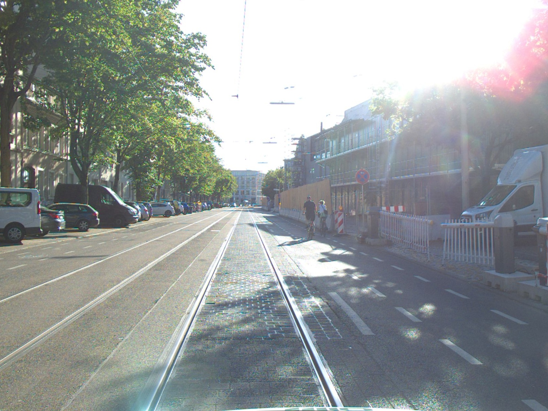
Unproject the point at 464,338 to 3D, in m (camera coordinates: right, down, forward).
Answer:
(2.28, 1.53, 6.54)

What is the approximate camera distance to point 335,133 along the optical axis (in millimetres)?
60335

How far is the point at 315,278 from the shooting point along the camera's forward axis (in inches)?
456

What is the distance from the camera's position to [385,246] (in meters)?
20.6

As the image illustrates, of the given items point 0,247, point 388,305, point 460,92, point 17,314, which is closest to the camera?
point 17,314

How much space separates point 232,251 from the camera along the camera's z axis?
17.9 meters

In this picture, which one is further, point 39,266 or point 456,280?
point 39,266

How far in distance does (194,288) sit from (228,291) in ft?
2.08

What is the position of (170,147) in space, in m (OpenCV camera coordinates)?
(-10.25, -5.49, 55.21)

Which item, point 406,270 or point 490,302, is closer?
point 490,302

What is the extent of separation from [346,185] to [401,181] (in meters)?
14.6

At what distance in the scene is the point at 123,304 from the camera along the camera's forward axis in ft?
27.6

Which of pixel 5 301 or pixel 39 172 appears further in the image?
pixel 39 172

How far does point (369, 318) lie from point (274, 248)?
11.9 meters

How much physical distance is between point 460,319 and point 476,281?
4378 millimetres

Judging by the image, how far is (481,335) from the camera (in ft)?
22.1

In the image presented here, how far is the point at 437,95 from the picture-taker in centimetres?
2309

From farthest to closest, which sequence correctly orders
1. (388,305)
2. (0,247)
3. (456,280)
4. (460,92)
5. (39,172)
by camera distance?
(39,172)
(460,92)
(0,247)
(456,280)
(388,305)

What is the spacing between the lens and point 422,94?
22227mm

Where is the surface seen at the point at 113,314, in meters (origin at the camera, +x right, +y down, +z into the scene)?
(-2.17, 1.41, 7.61)

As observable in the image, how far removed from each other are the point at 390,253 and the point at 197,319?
1168 cm

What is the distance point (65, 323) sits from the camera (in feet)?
23.6

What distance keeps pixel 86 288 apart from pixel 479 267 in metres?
9.32
